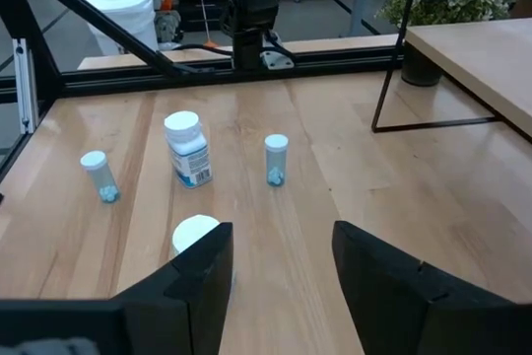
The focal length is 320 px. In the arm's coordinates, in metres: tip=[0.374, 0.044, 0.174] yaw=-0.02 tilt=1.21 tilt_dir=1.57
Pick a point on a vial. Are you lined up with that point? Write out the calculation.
Vial: at (94, 161)
Going straight down, the gripper lands: below the image
Gap right in the image: about -0.191 m
Gap up in the image: about 0.203 m
Image right, in the arm's axes = (cos(yaw), sin(yaw)) = (cos(-0.02), sin(-0.02)) = (1.000, -0.020)
Image up, in the arm's axes = (-sin(yaw), cos(yaw)) = (0.020, 1.000)
Move = gap right * image right + gap up * image up = -0.191 * (1.000, -0.020) + 0.203 * (0.020, 1.000) = (-0.187, 0.207) m
New position = tip + move = (0.374, 0.044) + (-0.187, 0.207) = (0.187, 0.251) m
Length of the move = sqrt((-0.187)^2 + 0.207^2) = 0.279 m
Lined up (within 0.02 m)? 0.279 >= 0.02, so no
